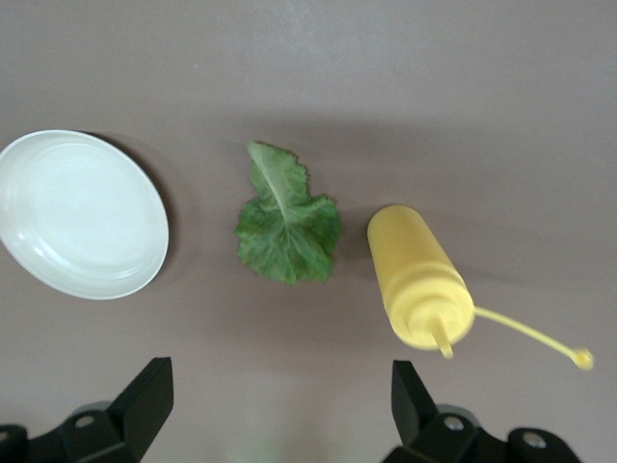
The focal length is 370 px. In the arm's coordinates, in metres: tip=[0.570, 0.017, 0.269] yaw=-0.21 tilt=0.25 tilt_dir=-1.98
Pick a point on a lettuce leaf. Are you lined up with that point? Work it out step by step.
Lettuce leaf: at (286, 217)
Spot straight below the gripper: (309, 205)
Error right in the image: about -0.025 m
Error up in the image: about -0.013 m
Image right, in the arm's axes = (cos(yaw), sin(yaw)) = (cos(-0.21), sin(-0.21)) = (0.978, -0.208)
Image up, in the arm's axes = (-sin(yaw), cos(yaw)) = (0.208, 0.978)
Move = error right * image right + error up * image up = -0.025 * (0.978, -0.208) + (-0.013) * (0.208, 0.978) = (-0.027, -0.008) m
Target = tip + move = (0.570, 0.017) + (-0.027, -0.008) = (0.543, 0.009) m
Distance to move = sqrt((-0.027)^2 + (-0.008)^2) = 0.028 m
Lined up (within 0.02 m)? 0.028 >= 0.02, so no
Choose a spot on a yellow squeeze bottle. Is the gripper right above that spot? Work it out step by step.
Yellow squeeze bottle: at (419, 275)
Spot straight below the gripper: (309, 205)
Error right in the image: about 0.086 m
Error up in the image: about -0.012 m
Image right, in the arm's axes = (cos(yaw), sin(yaw)) = (cos(-0.21), sin(-0.21)) = (0.978, -0.208)
Image up, in the arm's axes = (-sin(yaw), cos(yaw)) = (0.208, 0.978)
Move = error right * image right + error up * image up = 0.086 * (0.978, -0.208) + (-0.012) * (0.208, 0.978) = (0.082, -0.030) m
Target = tip + move = (0.570, 0.017) + (0.082, -0.030) = (0.652, -0.013) m
Distance to move = sqrt(0.082^2 + (-0.030)^2) = 0.087 m
Lined up (within 0.02 m)? 0.087 >= 0.02, so no
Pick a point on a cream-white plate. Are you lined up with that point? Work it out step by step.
Cream-white plate: at (78, 213)
Spot straight below the gripper: (309, 205)
Error right in the image: about -0.268 m
Error up in the image: about -0.013 m
Image right, in the arm's axes = (cos(yaw), sin(yaw)) = (cos(-0.21), sin(-0.21)) = (0.978, -0.208)
Image up, in the arm's axes = (-sin(yaw), cos(yaw)) = (0.208, 0.978)
Move = error right * image right + error up * image up = -0.268 * (0.978, -0.208) + (-0.013) * (0.208, 0.978) = (-0.265, 0.043) m
Target = tip + move = (0.570, 0.017) + (-0.265, 0.043) = (0.305, 0.060) m
Distance to move = sqrt((-0.265)^2 + 0.043^2) = 0.268 m
Lined up (within 0.02 m)? 0.268 >= 0.02, so no
